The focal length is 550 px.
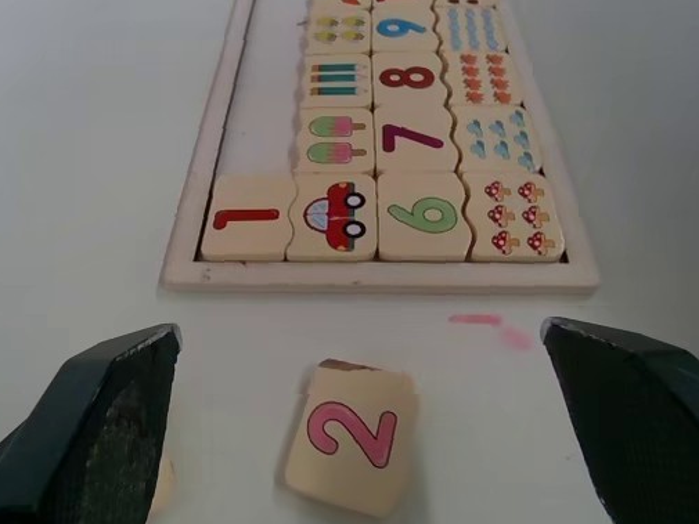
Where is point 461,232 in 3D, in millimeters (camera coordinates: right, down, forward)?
(34, -9, 170)

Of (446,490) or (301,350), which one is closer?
(446,490)

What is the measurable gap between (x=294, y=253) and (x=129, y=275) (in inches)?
2.02

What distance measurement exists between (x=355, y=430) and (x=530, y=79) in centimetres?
16.1

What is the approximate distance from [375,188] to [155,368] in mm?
111

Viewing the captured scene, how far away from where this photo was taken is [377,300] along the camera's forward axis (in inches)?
6.28

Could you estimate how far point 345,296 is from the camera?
160 millimetres

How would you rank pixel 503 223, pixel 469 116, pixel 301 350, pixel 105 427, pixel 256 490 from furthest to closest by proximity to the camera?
1. pixel 469 116
2. pixel 503 223
3. pixel 301 350
4. pixel 256 490
5. pixel 105 427

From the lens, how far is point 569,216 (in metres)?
0.178

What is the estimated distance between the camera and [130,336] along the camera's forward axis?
0.294ft

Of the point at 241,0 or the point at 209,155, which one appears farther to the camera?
the point at 241,0

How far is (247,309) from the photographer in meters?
0.157

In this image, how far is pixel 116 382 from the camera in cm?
7.1

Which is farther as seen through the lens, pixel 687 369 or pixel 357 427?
pixel 357 427

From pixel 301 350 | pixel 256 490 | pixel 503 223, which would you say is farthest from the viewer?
pixel 503 223

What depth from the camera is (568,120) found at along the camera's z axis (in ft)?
0.684

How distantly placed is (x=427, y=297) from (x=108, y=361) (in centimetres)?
10.4

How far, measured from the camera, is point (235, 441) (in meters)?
0.132

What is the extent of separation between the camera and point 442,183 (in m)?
0.184

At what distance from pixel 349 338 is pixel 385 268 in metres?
0.025

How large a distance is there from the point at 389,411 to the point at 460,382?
2.1 centimetres

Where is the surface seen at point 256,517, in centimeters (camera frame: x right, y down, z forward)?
(-2.1, 5.9, 12.1)

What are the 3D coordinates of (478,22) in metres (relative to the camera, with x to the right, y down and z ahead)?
(0.056, -0.105, 0.247)
